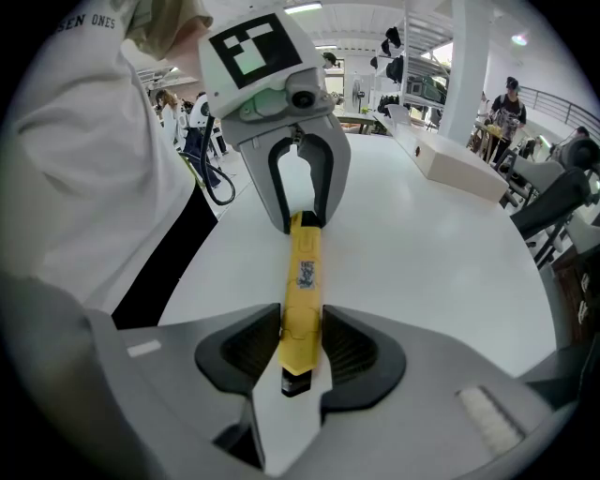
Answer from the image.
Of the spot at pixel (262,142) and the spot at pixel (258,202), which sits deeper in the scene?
the spot at pixel (258,202)
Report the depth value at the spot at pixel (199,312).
0.114 m
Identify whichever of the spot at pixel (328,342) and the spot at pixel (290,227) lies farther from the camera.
the spot at pixel (290,227)
